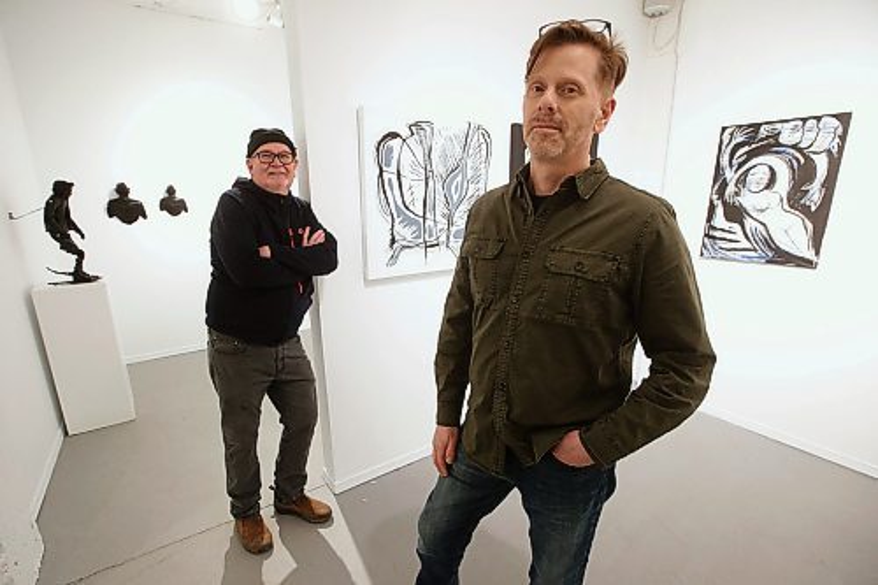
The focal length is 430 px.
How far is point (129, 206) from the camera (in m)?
3.14
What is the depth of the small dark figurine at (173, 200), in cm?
346.5
